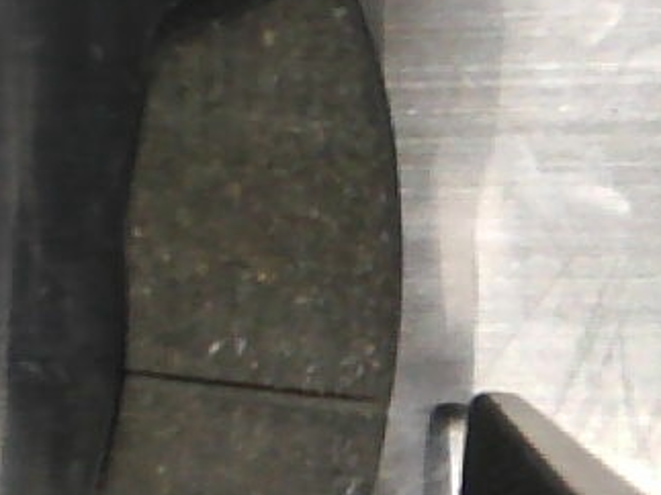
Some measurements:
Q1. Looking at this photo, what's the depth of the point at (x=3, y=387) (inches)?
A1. 5.4 inches

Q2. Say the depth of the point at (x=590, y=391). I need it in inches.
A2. 5.5 inches

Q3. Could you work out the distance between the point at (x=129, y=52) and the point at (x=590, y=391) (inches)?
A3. 3.0 inches

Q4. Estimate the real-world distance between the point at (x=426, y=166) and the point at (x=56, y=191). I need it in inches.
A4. 1.9 inches

